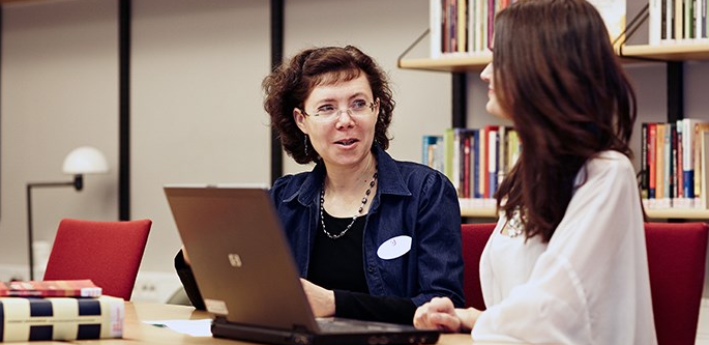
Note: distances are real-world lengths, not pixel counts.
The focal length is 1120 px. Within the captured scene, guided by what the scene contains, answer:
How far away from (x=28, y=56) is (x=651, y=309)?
16.0 feet

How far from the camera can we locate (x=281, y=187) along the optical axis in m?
2.90

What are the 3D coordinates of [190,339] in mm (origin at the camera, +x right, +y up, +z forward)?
(-300, -306, 2047)

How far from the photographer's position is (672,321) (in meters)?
2.24

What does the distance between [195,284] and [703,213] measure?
1.89 metres

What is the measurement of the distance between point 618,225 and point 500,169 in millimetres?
2141

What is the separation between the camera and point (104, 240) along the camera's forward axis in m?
3.26

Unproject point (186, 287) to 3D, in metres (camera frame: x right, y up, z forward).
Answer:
(-0.39, -0.27, 2.61)

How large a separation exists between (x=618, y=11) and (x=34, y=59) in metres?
3.54

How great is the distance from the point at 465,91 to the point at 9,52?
9.67 feet

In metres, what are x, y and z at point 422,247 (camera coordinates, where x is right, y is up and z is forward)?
(0.16, -0.17, 2.60)

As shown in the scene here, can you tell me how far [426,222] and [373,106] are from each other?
35 centimetres

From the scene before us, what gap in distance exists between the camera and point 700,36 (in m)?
3.72

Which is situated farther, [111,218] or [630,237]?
[111,218]

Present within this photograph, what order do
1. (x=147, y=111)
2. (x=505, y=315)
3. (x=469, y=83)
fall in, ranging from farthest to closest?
1. (x=147, y=111)
2. (x=469, y=83)
3. (x=505, y=315)

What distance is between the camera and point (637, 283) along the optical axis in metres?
2.03

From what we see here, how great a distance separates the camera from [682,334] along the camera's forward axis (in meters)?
2.22

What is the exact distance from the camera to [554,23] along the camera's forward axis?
80.2 inches

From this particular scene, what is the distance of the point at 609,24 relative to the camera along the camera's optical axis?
3936mm

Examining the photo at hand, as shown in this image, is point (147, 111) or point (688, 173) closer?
point (688, 173)

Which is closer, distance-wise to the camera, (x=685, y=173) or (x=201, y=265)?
(x=201, y=265)

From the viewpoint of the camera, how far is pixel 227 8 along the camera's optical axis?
5432mm

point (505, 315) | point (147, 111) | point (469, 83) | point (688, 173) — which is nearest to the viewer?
point (505, 315)
